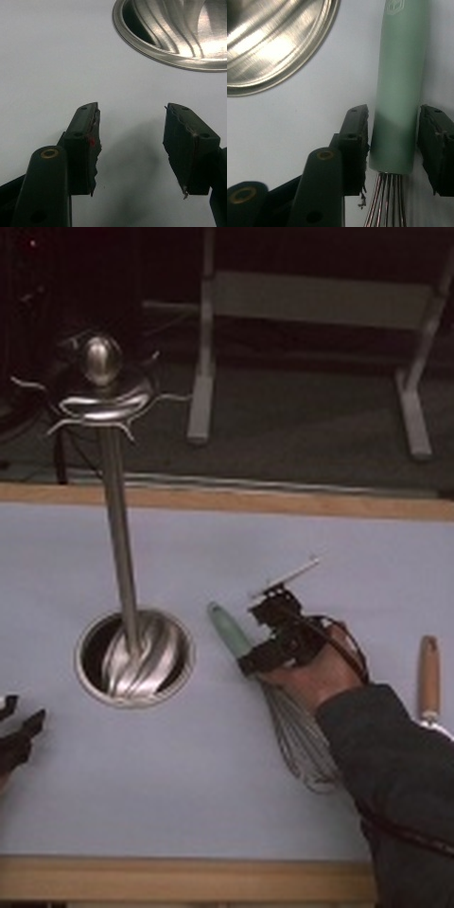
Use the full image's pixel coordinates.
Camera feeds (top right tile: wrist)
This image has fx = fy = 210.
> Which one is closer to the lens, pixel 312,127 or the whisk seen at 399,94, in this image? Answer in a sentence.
In the depth comparison of pixel 312,127 and the whisk seen at 399,94, the closer one is the whisk seen at 399,94.
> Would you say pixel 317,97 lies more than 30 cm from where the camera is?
No.
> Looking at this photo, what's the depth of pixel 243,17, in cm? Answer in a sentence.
The distance between the camera and pixel 243,17 comes out to 15.4 cm.
